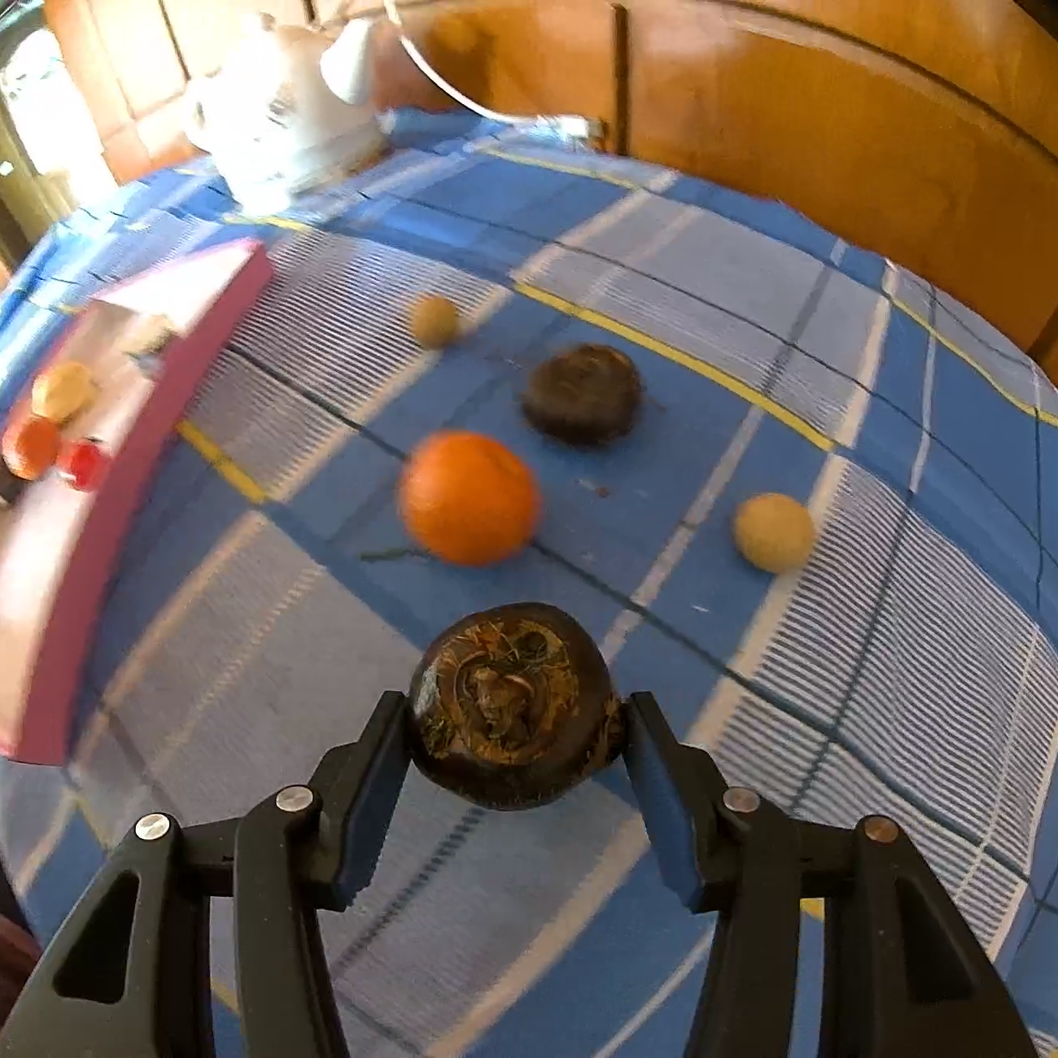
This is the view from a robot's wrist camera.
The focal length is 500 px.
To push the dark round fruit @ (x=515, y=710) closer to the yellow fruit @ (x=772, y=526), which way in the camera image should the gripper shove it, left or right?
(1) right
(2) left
(1)
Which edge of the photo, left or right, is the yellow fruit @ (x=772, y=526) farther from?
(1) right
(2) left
(2)
